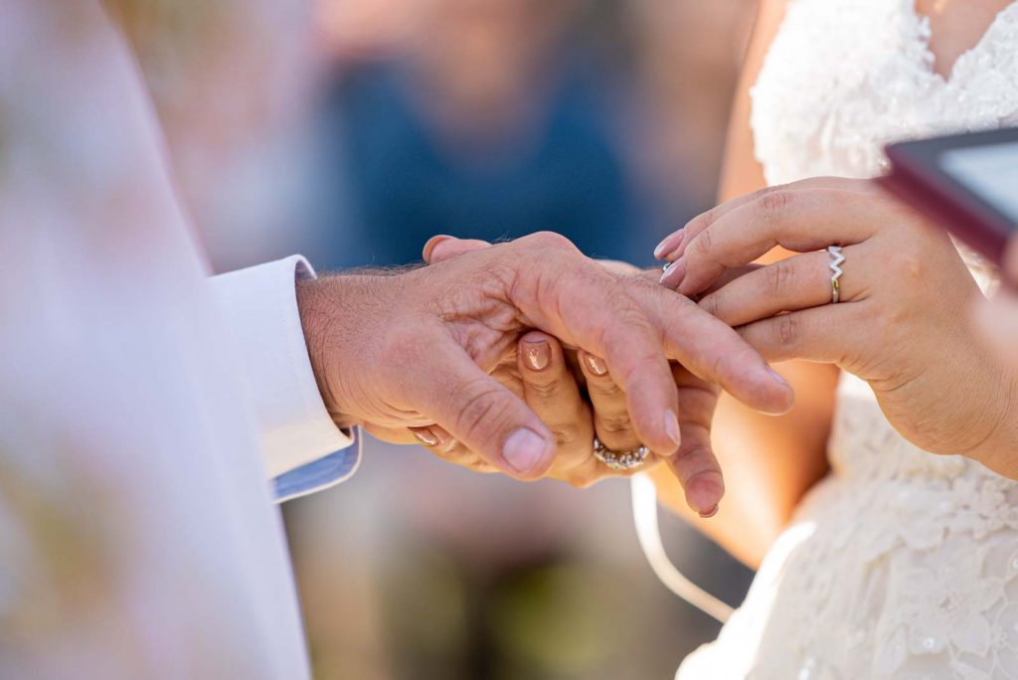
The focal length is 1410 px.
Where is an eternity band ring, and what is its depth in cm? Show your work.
Position in the image: (620, 456)
Edge pixels: (593, 453), (645, 460)
Apparent size = √((645 − 593)² + (460 − 453)²) = 52 px
True size ≈ 2.1 cm
Depth = focal length × true size / apparent size = 1410 × 2.1 / 52 = 56.9 cm
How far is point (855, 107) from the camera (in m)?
0.571
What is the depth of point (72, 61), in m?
0.337
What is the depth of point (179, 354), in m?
0.336
